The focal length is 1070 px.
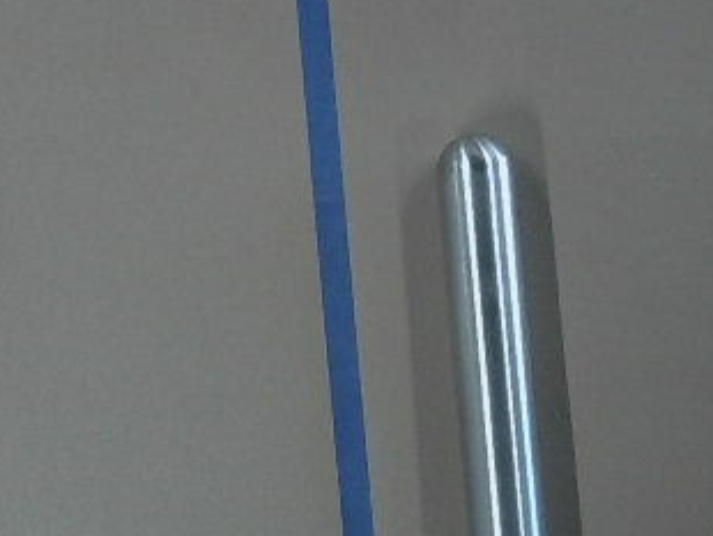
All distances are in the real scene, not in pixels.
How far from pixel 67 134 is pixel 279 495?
0.432 feet

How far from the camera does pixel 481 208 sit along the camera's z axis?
0.326 m

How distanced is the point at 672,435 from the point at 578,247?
0.068 metres

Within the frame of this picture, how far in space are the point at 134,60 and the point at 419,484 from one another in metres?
0.161

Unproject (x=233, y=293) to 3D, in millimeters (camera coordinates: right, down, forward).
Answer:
(-39, 8, 343)

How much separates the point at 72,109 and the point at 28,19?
3.1cm

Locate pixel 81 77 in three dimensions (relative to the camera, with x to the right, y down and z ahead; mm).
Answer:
(-85, -60, 341)

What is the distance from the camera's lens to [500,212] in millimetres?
326

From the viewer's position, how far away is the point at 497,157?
1.063 feet

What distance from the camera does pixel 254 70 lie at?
1.110ft

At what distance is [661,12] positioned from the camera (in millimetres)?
331

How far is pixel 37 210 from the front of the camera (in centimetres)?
34.4

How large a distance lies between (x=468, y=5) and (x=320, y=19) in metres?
0.047

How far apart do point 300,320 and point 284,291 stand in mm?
11

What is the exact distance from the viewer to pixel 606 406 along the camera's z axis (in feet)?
1.117

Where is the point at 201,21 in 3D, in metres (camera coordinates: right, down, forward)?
(-0.048, -0.077, 0.338)

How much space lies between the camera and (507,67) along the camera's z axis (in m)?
0.335

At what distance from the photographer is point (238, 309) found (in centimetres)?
34.3
